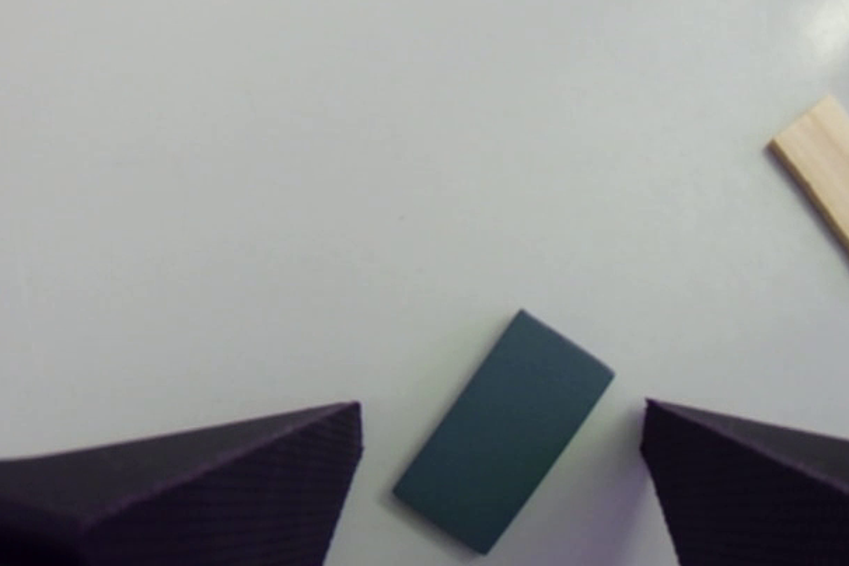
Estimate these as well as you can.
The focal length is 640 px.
[request] What does the green brick located at 506,458 measure across? Report lengths in inches.
[reply] 0.9 inches.
[request] Report the depth value at the green brick located at 506,458. Report lengths in inches.
[reply] 4.4 inches.
